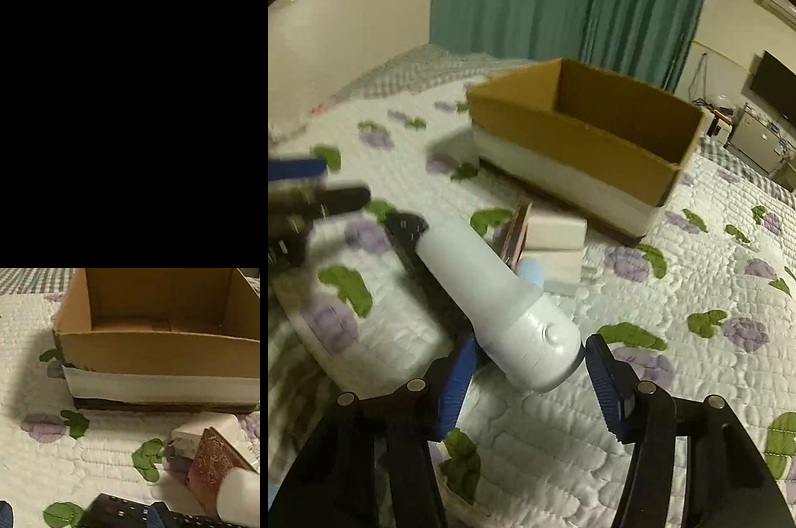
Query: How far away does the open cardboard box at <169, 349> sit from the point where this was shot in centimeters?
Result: 22.5 cm.
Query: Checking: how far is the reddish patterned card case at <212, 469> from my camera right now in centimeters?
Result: 20.5 cm.
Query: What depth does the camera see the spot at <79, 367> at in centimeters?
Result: 24.0 cm.
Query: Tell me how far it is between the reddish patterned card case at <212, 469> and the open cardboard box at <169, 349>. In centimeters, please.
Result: 10.4 cm.
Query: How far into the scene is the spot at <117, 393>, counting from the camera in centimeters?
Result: 26.4 cm.
